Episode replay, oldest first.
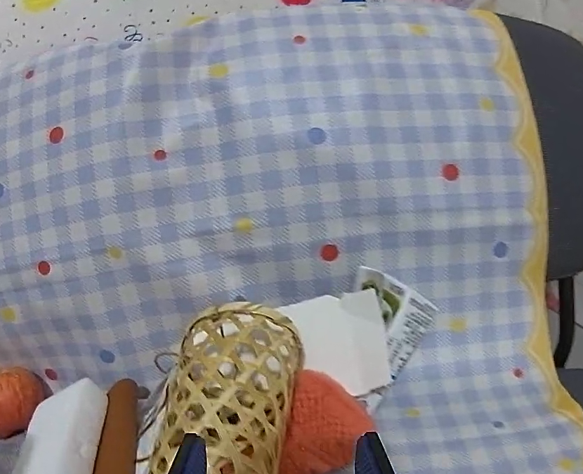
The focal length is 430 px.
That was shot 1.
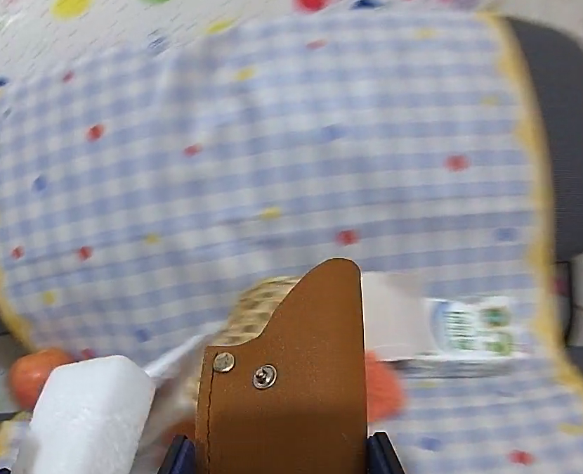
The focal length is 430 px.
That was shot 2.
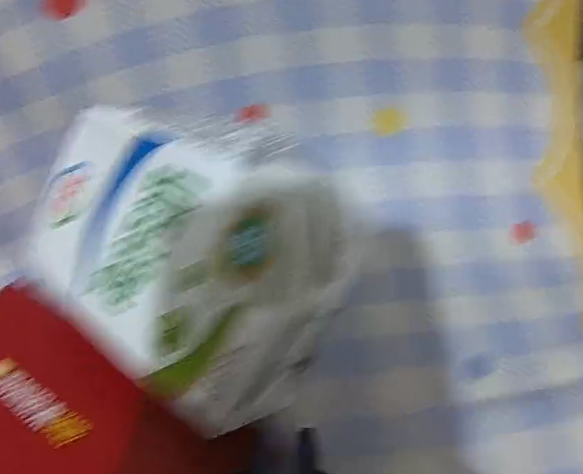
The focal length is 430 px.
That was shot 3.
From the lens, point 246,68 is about 160 mm away.
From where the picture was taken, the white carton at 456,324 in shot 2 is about 366 mm away.
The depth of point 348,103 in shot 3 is 171 mm.
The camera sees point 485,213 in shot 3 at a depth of 177 mm.
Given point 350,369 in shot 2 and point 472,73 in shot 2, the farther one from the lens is point 472,73 in shot 2.
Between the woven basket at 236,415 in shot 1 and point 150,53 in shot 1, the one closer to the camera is the woven basket at 236,415 in shot 1.
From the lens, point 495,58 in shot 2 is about 384 mm away.
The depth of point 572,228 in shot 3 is 172 mm.
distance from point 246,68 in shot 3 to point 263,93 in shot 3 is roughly 12 mm
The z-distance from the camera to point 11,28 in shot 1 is 423 mm.
